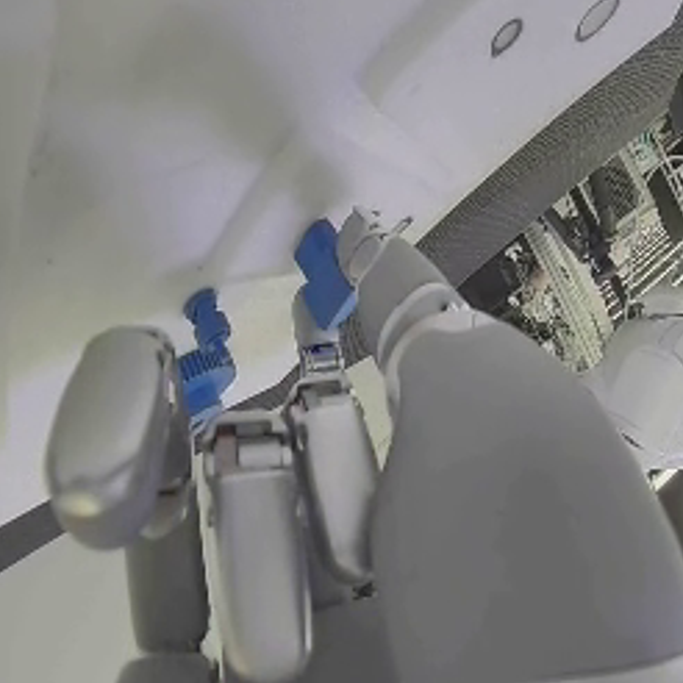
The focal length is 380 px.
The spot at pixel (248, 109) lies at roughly 3.4 inches from the camera.
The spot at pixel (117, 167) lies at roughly 3.0 inches from the camera.
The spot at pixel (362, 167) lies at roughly 5.2 inches from the camera.
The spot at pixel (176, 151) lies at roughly 3.3 inches from the camera.
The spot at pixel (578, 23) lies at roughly 4.1 inches from the camera.
